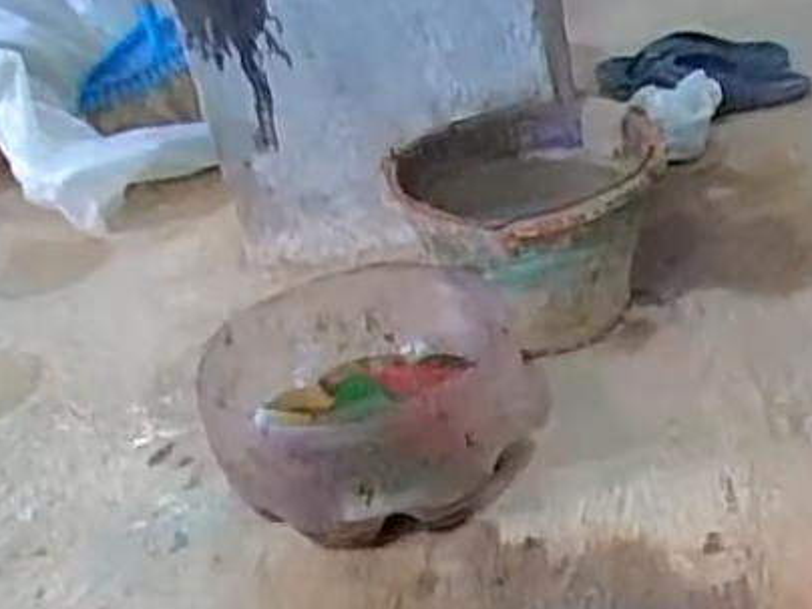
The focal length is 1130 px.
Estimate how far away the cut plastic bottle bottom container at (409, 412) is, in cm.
90.2
